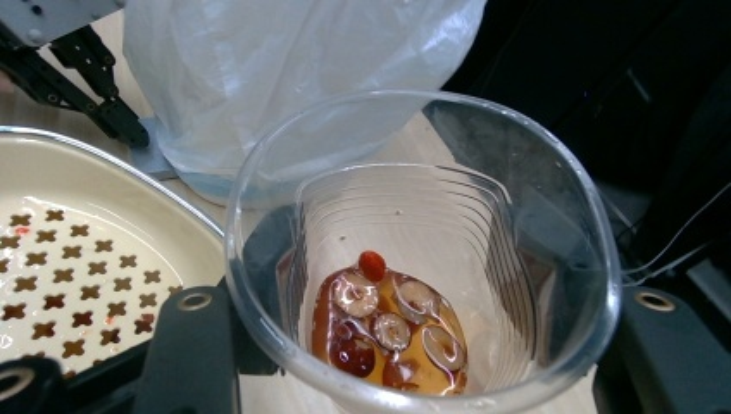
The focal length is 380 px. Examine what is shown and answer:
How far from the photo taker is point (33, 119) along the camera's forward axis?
30.8cm

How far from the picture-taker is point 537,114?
1.586 metres

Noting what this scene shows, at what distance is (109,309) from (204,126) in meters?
0.141

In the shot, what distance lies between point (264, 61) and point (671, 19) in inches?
64.73

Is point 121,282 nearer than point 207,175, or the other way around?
point 121,282

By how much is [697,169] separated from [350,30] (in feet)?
6.564

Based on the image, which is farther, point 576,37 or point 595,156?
point 595,156

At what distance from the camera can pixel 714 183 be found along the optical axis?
1.512m

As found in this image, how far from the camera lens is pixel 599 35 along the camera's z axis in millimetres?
1349

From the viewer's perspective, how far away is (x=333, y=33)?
0.689 feet

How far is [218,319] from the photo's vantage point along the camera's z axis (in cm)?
6.5

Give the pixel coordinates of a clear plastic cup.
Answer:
(492,214)

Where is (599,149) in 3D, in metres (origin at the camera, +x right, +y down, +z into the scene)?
(1.094, -0.268, 1.739)

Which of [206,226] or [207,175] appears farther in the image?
[207,175]

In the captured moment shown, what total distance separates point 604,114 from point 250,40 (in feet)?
5.761

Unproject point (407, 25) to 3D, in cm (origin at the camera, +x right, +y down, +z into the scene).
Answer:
(2.5, -10.7, 22.0)

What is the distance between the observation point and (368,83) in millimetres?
241

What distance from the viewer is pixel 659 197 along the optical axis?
70.52 inches
